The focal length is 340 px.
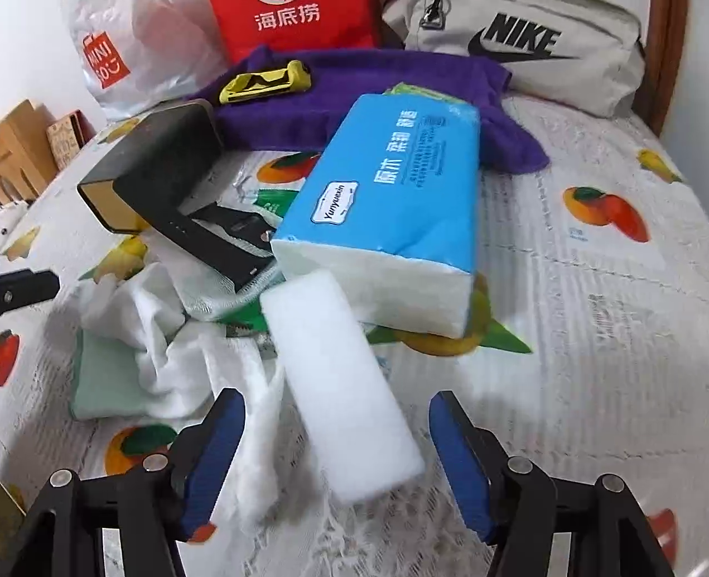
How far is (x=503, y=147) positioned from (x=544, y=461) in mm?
213

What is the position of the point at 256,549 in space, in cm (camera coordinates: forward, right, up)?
(11.3, -4.1, -11.3)

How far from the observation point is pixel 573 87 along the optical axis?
12.08 inches

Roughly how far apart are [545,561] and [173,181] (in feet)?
1.00

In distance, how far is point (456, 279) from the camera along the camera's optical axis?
0.13m

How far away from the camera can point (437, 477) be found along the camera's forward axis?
0.420 feet

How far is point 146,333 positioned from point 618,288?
0.898ft

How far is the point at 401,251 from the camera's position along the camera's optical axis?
0.436ft

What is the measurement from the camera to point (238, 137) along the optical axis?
0.29 meters

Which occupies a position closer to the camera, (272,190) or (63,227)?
(272,190)

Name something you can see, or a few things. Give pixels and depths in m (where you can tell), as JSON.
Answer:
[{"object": "blue tissue pack", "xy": [396, 206], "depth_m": 0.143}, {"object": "pale green cloth", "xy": [106, 380], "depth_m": 0.160}, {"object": "white sponge block", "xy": [341, 385], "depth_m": 0.119}, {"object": "crumpled white glove", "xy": [145, 324], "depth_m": 0.141}, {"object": "purple towel", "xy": [382, 83]}]

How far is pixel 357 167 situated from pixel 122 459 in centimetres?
20.0

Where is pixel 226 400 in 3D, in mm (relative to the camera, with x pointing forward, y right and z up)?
(97, -40, -35)

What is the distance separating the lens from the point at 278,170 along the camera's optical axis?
0.27m

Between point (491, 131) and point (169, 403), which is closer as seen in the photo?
point (169, 403)

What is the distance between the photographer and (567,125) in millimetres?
296

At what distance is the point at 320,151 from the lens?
0.28 m

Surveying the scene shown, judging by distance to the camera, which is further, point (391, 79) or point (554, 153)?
point (391, 79)
